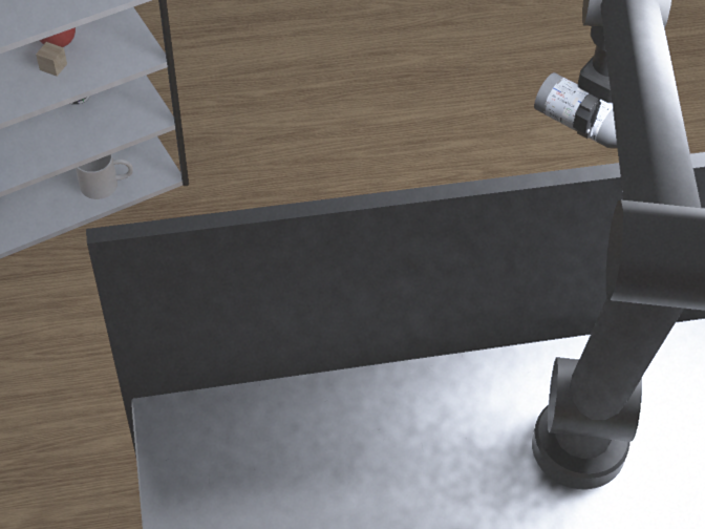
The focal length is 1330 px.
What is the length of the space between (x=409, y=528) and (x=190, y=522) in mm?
251

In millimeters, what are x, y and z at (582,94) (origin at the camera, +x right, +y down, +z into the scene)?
(302, -222, 1741)

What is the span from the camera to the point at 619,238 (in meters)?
1.09

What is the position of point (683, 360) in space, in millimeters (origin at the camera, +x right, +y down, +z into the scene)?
(415, 120, 1663)

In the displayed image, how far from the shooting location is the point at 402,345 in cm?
162.7

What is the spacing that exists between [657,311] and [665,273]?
0.08 meters

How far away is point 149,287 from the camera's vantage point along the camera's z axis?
144.5cm

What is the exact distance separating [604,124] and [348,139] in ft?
3.82

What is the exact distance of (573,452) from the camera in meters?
1.53

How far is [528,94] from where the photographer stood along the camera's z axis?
2.92 m

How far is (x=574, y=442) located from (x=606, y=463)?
0.05 metres

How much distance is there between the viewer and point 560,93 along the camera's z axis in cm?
174.6

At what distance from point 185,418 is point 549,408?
43.5 cm

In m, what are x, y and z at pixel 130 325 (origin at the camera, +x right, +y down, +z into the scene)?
(-0.250, 0.069, 1.496)

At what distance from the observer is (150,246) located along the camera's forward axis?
4.560 feet

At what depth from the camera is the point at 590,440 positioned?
1.50 meters

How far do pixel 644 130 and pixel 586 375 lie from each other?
0.27 meters

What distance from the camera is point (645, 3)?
146.8 centimetres
